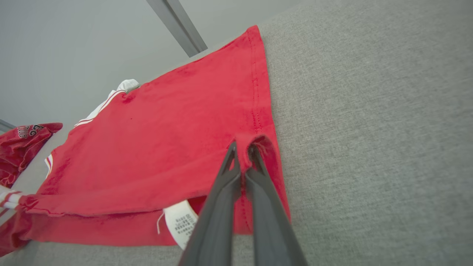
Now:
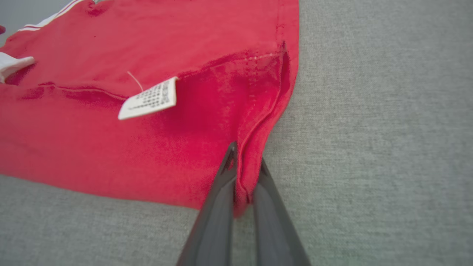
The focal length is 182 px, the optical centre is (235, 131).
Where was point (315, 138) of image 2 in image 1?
[291, 157]
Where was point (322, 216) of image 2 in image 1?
[304, 213]
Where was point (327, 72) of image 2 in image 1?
[292, 105]
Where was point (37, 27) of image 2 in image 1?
[89, 119]
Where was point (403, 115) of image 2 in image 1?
[353, 123]
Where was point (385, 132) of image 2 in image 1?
[341, 140]
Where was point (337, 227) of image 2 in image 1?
[317, 219]
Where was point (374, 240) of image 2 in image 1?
[346, 224]
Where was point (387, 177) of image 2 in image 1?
[347, 174]
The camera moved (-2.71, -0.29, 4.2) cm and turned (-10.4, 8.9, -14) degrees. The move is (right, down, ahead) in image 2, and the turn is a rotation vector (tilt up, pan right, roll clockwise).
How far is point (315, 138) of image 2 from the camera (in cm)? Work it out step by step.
Same point in image 1: (291, 157)
Lens distortion: small
Without the rotation = (291, 157) rotated by (10.4, -8.9, 14) degrees = (257, 133)
Parallax in x = 257 − 315 = -58 px
Pixels from centre = 257 − 235 = 22 px
Depth = (focal length × move right − pixels from centre × move ahead) / parallax = (182 × (-2.71) − 22 × 4.2) / (-58) = (-493.22 − 92.4) / (-58) = -585.62 / (-58) = 10.1 cm
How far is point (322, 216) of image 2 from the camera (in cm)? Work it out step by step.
Same point in image 1: (304, 213)
Lens distortion: small
Without the rotation = (304, 213) rotated by (10.4, -8.9, 14) degrees = (254, 183)
Parallax in x = 254 − 322 = -68 px
Pixels from centre = 254 − 235 = 19 px
Depth = (focal length × move right − pixels from centre × move ahead) / parallax = (182 × (-2.71) − 19 × 4.2) / (-68) = (-493.22 − 79.8) / (-68) = -573.02 / (-68) = 8.4 cm
